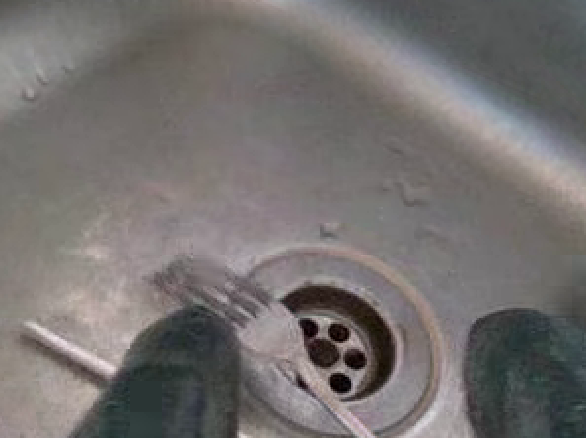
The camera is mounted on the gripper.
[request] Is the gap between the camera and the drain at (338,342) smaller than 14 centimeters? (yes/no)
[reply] no
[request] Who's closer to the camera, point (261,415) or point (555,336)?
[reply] point (555,336)
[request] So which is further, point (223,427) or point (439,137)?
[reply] point (439,137)
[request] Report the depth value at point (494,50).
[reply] 34.5 centimeters
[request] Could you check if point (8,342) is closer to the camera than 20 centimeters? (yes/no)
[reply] no
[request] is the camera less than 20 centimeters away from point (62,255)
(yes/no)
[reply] no
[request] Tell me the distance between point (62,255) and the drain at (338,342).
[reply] 10.8 centimeters
